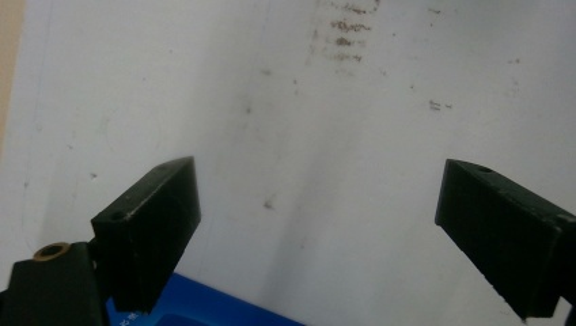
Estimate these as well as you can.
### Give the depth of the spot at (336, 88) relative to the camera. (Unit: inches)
8.6 in.

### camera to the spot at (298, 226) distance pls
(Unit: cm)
23.2 cm.

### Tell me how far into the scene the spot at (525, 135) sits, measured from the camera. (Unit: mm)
204 mm.

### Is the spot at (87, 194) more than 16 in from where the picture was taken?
No.

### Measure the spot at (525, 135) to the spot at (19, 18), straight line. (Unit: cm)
40.6 cm.

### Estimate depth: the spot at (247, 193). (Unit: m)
0.235 m.

